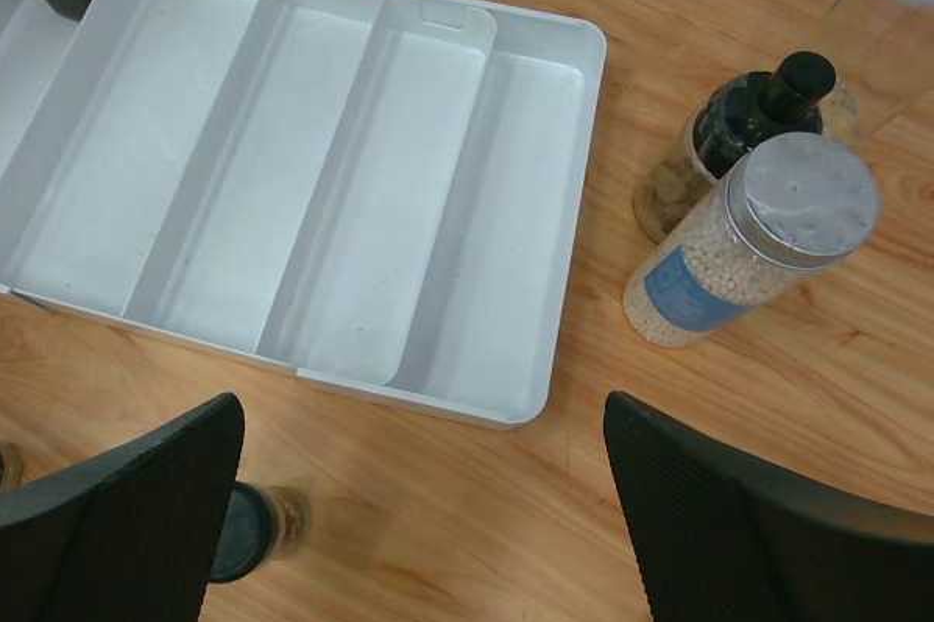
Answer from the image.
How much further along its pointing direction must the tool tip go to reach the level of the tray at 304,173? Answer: 25.7 centimeters
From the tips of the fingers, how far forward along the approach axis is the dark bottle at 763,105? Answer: 18.5 centimeters
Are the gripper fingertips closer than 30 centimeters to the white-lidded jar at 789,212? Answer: yes
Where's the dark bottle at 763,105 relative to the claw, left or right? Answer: right
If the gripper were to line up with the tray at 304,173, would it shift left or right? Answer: left
